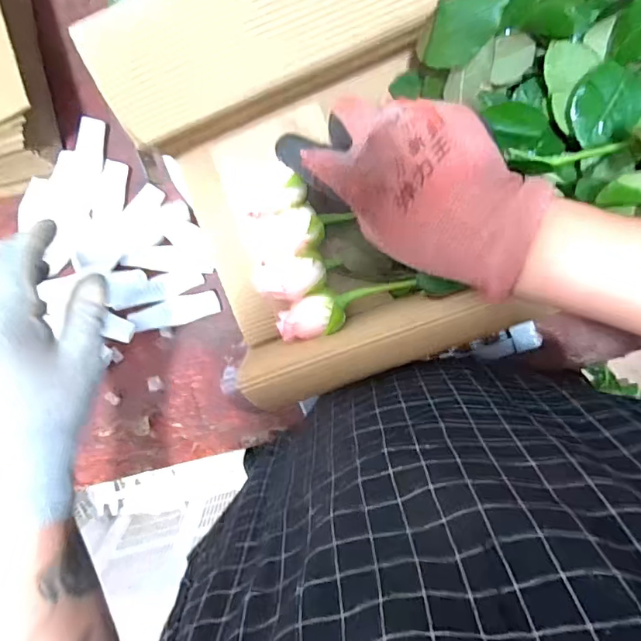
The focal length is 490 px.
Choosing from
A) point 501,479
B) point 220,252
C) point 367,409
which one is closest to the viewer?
point 501,479

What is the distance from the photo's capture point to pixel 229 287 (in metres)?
0.34

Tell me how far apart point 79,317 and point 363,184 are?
0.573ft

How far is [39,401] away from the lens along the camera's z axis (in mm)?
248

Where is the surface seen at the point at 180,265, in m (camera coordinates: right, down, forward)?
(-0.132, -0.052, 0.454)

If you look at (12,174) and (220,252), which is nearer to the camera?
(220,252)

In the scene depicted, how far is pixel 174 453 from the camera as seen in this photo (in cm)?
49.5

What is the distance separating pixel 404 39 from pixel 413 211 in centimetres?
10.0

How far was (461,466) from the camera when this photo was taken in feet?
0.72

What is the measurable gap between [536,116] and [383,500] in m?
0.22

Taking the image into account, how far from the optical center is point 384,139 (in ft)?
0.80

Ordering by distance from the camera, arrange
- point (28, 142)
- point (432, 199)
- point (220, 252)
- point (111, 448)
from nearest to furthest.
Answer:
point (432, 199) → point (220, 252) → point (28, 142) → point (111, 448)

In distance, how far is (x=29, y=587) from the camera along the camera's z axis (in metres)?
0.26

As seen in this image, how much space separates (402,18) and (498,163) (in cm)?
9.1

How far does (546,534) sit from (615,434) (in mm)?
87

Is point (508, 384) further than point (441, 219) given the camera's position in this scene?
Yes

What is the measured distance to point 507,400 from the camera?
28.0cm

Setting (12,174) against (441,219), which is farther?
(12,174)

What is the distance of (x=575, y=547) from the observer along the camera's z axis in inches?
6.78

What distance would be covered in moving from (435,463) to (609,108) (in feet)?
0.73

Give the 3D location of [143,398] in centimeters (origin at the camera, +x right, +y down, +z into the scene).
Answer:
(-17.8, 7.7, 49.0)

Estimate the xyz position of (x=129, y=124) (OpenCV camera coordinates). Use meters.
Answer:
(-0.104, -0.107, 0.259)

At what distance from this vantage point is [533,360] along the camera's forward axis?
0.48 meters
